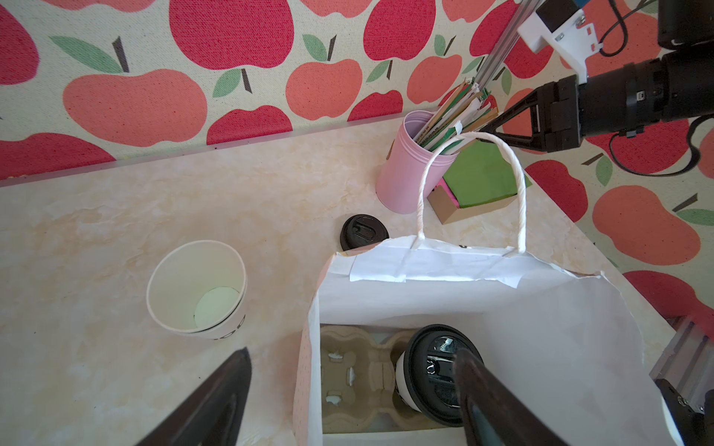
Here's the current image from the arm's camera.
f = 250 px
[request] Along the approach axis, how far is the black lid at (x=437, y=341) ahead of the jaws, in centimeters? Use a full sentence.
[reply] The forward offset of the black lid at (x=437, y=341) from the gripper's fingertips along the tool axis is 11.9 centimeters.
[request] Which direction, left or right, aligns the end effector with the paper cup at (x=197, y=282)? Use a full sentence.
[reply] Measured against the claw, the paper cup at (x=197, y=282) lies left.
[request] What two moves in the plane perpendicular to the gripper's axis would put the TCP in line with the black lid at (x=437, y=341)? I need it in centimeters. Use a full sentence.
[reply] It's 9.1 centimeters to the right and 14.1 centimeters down in the gripper's frame.
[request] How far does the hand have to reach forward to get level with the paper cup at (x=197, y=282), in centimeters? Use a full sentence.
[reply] Moving straight along its axis, the tool tip reaches the level of the paper cup at (x=197, y=282) after 18.4 centimeters.
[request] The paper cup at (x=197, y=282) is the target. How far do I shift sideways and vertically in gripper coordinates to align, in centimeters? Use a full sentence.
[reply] It's 19.4 centimeters to the left and 12.1 centimeters down in the gripper's frame.
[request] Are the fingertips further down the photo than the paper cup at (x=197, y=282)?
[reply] Yes.
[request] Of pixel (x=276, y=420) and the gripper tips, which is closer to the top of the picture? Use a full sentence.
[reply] The gripper tips are closer to the top edge than pixel (x=276, y=420).
